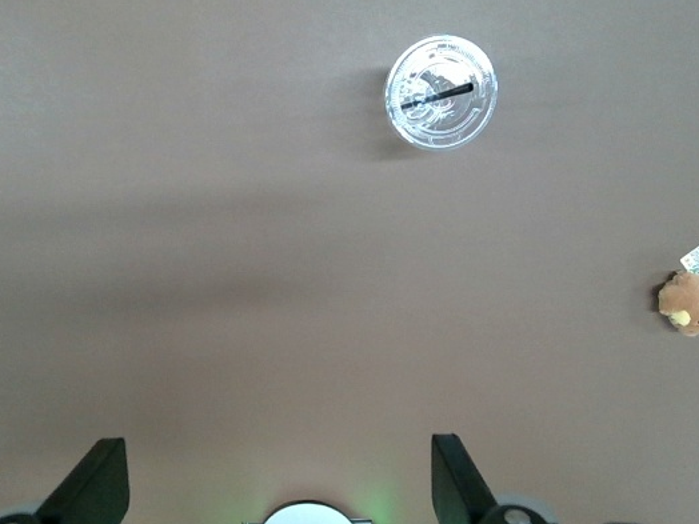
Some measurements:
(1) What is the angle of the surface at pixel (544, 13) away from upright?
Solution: approximately 90 deg
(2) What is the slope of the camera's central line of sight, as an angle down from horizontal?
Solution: approximately 73 deg
